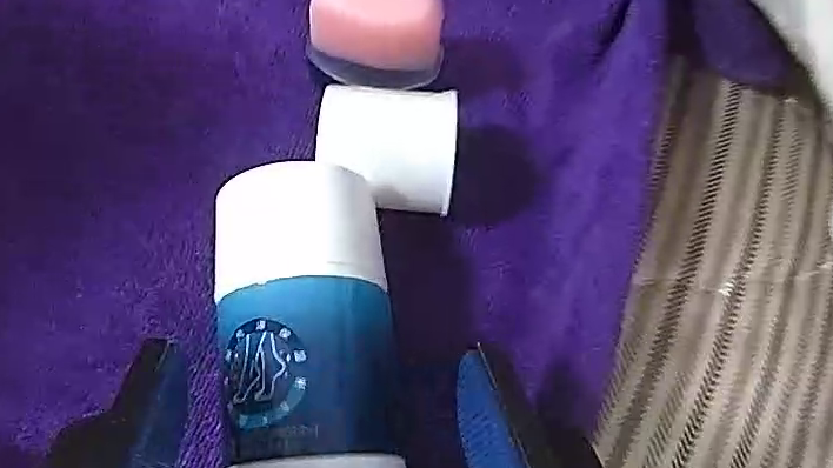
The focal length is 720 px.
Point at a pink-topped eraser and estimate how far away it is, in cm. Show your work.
Position in the image: (378, 20)
Edge pixels: (307, 23), (442, 28)
Size in pixels = √((442 - 307)² + (28 - 23)²) = 135 px
Physical size ≈ 3.4 cm
Depth = focal length × physical size / size in pixels = 720 × 3.4 / 135 = 18.1 cm
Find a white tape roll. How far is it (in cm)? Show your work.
Position in the image: (390, 149)
Edge pixels: (315, 146), (455, 153)
Size in pixels = √((455 - 315)² + (153 - 146)²) = 140 px
Physical size ≈ 3.1 cm
Depth = focal length × physical size / size in pixels = 720 × 3.1 / 140 = 15.9 cm
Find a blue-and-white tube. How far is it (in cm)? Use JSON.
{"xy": [308, 351], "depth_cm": 13.0}
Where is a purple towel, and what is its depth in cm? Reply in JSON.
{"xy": [73, 104], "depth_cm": 20.5}
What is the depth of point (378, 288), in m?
0.140
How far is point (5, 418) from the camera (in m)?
0.159
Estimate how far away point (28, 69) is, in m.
0.213
